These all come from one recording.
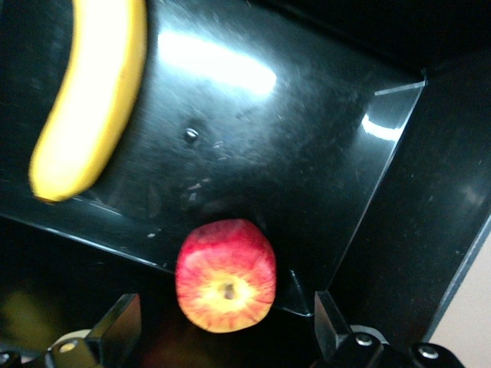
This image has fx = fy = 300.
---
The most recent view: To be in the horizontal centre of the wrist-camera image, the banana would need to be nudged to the right.
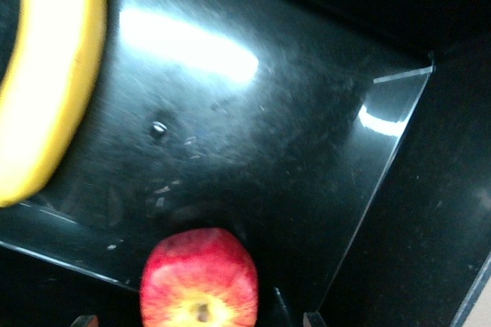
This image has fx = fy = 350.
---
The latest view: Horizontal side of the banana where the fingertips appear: right
